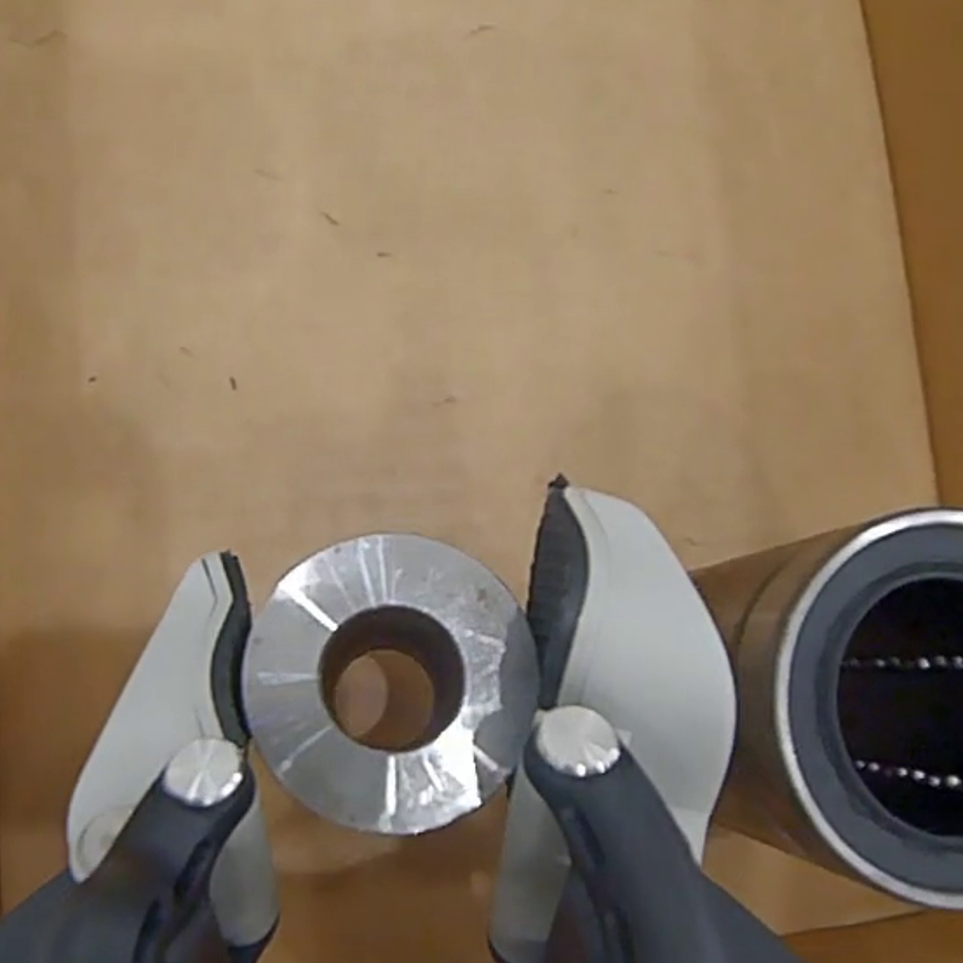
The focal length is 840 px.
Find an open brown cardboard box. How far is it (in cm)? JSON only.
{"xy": [413, 108], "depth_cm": 17.8}
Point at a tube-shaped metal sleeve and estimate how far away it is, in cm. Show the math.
Position in the image: (770, 639)
Endpoints: (903, 512), (941, 907)
Span in the image = √((941 − 903)² + (907 − 512)²) = 397 px
Physical span ≈ 5.0 cm
Distance = focal length × physical span / span in the image = 840 × 5.0 / 397 = 10.6 cm
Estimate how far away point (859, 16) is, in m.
0.190
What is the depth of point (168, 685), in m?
0.101
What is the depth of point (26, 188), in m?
0.170
